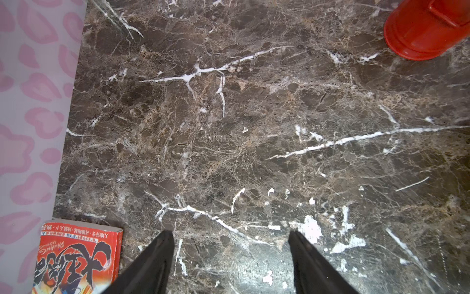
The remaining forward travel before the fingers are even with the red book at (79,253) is 111 millimeters.
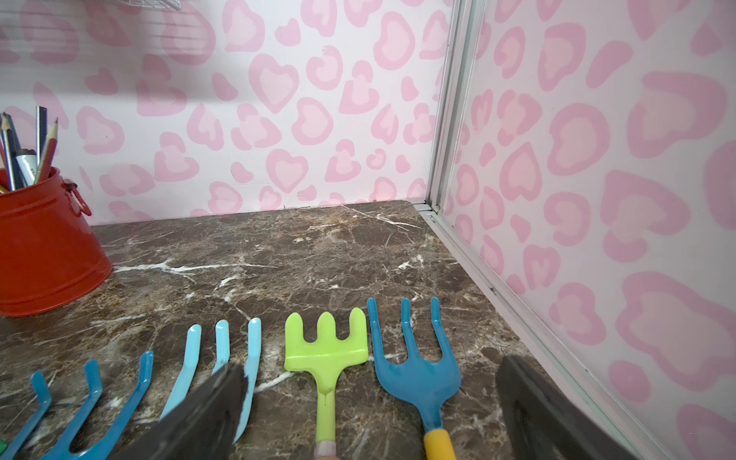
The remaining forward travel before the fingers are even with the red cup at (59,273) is 155 millimeters.
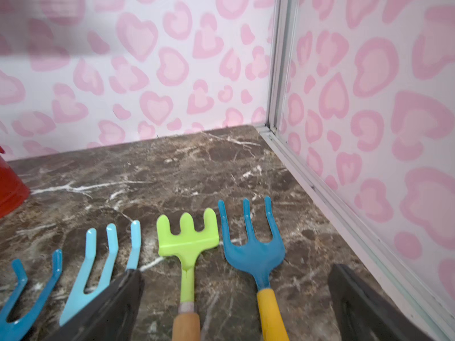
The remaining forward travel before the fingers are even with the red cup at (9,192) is 177 millimeters.
